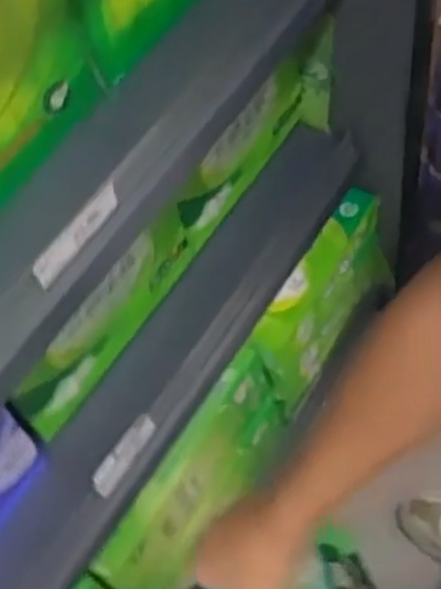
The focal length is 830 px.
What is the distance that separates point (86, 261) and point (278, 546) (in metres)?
0.283

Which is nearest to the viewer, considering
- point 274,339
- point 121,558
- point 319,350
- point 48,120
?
point 48,120

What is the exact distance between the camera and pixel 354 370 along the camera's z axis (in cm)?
50.2

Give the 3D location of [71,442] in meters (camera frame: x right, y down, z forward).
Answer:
(-0.169, 0.168, 1.002)

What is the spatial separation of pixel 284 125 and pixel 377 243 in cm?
26.5

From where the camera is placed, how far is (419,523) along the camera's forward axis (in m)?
1.364

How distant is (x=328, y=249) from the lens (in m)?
1.231

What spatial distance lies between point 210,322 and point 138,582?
347 millimetres

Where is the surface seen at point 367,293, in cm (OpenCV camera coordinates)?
(26.1, -0.3, 144.7)

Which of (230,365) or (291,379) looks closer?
(230,365)

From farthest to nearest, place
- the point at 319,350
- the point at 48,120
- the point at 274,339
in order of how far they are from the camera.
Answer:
the point at 319,350 → the point at 274,339 → the point at 48,120

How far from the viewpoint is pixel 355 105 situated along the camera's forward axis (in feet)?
3.709

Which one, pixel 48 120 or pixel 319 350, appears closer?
pixel 48 120

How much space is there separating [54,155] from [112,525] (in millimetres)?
457

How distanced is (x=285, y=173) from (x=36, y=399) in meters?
0.440

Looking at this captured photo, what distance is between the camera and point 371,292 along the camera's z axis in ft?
4.746

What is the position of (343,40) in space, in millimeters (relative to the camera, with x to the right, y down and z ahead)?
(159, -330, 1043)

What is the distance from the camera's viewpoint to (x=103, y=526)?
0.998 meters

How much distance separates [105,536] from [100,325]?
0.243 meters

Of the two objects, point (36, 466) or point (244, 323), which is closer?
point (36, 466)

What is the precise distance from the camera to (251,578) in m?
0.617

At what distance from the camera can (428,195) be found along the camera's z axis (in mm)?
1204

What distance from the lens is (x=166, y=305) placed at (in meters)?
1.093
